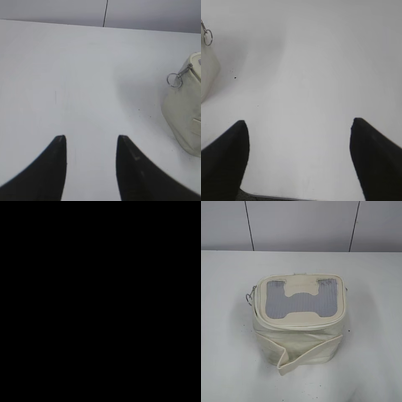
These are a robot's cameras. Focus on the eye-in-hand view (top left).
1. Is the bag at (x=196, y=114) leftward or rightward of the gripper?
Right!
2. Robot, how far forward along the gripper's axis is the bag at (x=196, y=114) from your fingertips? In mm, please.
The bag at (x=196, y=114) is 216 mm ahead.
